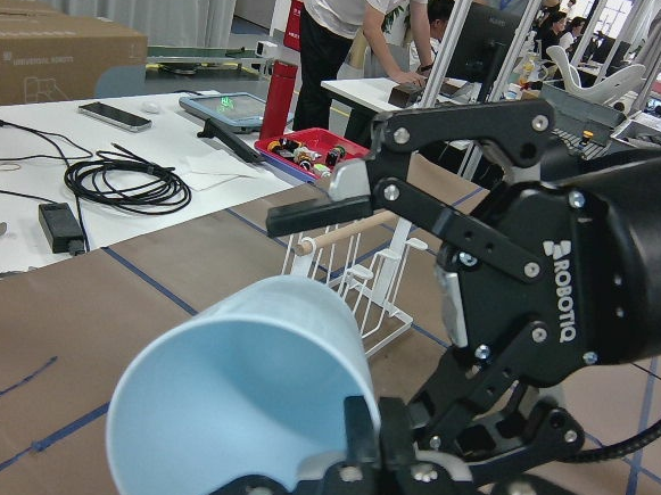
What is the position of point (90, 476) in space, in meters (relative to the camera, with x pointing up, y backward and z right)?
(-0.199, -0.466, -0.209)

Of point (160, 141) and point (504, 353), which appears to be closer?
point (504, 353)

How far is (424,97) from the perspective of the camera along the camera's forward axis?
135.6 cm

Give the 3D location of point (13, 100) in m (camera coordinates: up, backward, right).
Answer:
(0.721, -2.604, -1.558)

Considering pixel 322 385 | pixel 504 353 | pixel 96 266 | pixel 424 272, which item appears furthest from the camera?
pixel 424 272

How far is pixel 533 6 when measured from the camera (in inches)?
66.27

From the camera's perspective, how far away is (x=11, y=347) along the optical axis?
55.9 centimetres

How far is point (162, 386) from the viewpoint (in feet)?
0.618

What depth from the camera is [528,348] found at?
0.630 ft

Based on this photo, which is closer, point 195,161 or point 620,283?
point 620,283

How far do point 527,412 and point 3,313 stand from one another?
0.585 meters

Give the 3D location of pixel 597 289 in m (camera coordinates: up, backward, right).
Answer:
(-0.015, -0.187, 0.095)

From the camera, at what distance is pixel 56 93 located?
110.02 inches

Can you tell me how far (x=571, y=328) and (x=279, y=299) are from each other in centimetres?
11.0

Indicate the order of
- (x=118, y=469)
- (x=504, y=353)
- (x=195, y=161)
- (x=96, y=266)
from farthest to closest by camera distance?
(x=195, y=161), (x=96, y=266), (x=504, y=353), (x=118, y=469)

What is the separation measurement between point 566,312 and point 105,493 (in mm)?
426

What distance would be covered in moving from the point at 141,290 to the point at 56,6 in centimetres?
352.1

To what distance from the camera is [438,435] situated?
20.3 cm

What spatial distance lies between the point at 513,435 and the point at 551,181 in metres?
0.102

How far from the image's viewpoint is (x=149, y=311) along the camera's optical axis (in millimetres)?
660

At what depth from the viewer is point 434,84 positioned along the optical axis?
134.1 cm

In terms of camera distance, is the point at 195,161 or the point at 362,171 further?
the point at 195,161

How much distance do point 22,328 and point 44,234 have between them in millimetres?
314
